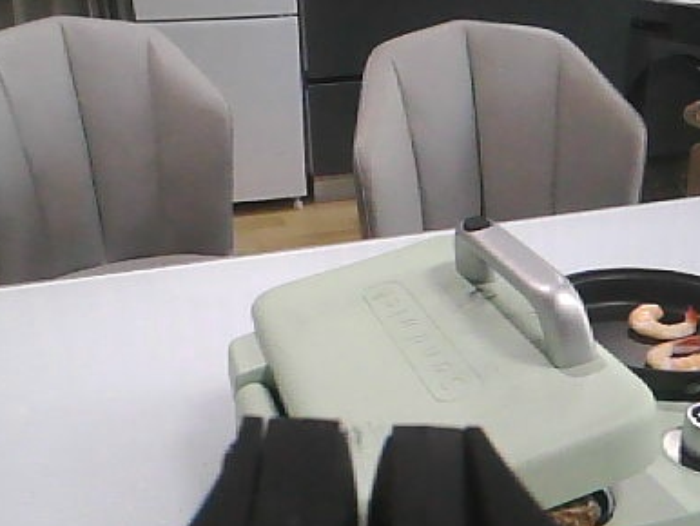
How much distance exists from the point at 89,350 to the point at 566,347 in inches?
17.78

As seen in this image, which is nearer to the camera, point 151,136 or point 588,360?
point 588,360

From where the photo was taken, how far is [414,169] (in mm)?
1432

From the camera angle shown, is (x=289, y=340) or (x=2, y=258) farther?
(x=2, y=258)

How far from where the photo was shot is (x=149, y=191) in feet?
5.773

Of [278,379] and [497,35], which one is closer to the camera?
[278,379]

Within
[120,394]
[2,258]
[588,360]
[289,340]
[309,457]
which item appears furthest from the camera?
[2,258]

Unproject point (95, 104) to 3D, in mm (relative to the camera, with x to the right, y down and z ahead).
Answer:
(-483, -301, 1710)

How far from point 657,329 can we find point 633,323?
17mm

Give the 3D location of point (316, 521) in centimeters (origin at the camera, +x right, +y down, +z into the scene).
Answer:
(-0.3, 2.7, 9.2)

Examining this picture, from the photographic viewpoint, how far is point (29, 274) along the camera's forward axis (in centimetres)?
163.3

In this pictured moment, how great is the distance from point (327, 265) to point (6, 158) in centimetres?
90.7

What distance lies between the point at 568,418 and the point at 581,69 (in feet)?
3.714

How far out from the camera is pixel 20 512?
1.800 feet

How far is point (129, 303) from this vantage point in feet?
2.752

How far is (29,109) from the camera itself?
1.637 metres

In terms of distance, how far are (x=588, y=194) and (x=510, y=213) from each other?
0.131m

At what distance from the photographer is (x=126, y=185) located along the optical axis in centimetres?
174.6

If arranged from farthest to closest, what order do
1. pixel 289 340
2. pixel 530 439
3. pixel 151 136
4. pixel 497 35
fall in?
pixel 151 136, pixel 497 35, pixel 289 340, pixel 530 439

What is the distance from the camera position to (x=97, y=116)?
1.712 m

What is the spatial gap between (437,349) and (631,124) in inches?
40.66

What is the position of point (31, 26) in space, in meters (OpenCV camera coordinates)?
(-0.594, -0.441, 1.693)

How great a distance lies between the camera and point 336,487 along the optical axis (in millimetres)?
99
